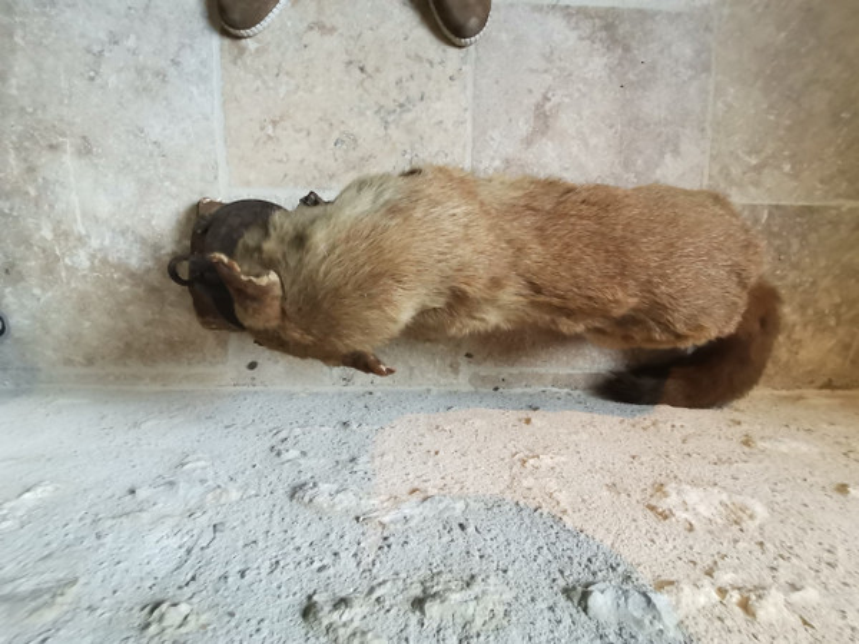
- I need the width of the taxidermy animal at (513, 275). In m, please.
- 0.196 meters
- How long is it, the taxidermy animal at (513, 275) (m)?
- 0.760 meters
- i need the depth for the taxidermy animal at (513, 275)
In m, please.
- 0.814 meters
